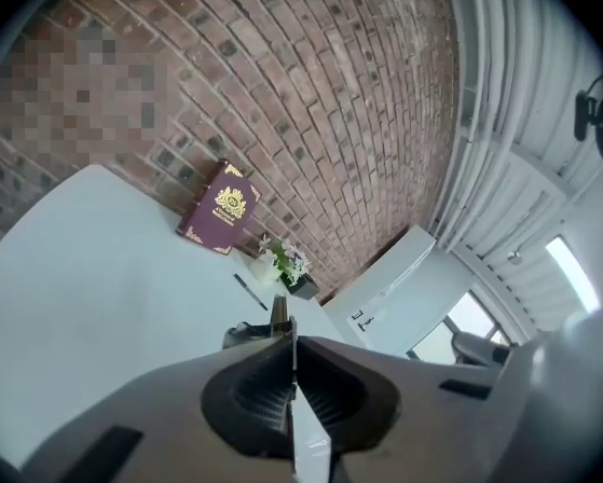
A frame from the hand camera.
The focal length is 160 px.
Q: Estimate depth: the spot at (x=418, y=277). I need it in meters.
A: 2.19m
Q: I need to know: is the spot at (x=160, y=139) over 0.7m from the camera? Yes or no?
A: No
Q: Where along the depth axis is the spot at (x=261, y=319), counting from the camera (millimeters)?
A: 389mm
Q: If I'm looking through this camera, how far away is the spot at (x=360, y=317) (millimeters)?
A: 1833mm
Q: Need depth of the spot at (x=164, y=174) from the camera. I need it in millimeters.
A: 329mm
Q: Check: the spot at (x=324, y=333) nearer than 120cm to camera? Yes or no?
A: Yes
